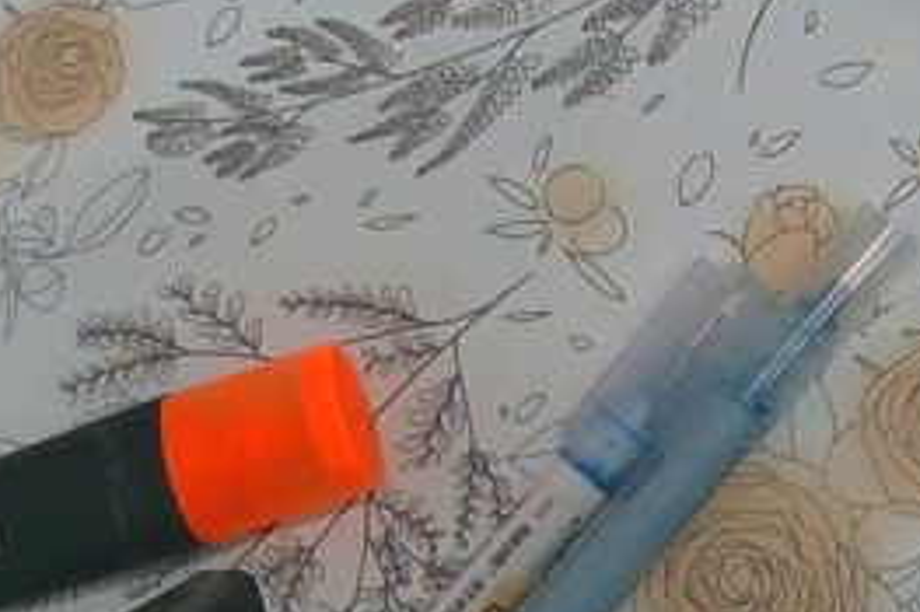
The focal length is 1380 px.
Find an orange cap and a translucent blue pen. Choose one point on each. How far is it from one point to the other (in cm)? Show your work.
Orange cap: pixel (267, 445), depth ≈ 22.7 cm
Translucent blue pen: pixel (764, 358), depth ≈ 22.1 cm
Offset in the image plane ≈ 8.3 cm
Depth offset = 22.7 − 22.1 = 0.6 cm
Straight-line distance = √(offset in the image plane² + depth offset²) = √(8.3² + 0.6²) = 8.3 cm
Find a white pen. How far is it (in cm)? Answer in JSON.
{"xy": [617, 428], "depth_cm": 22.4}
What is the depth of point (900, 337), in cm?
22.7
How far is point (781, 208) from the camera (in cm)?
23.3
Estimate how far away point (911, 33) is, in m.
0.232
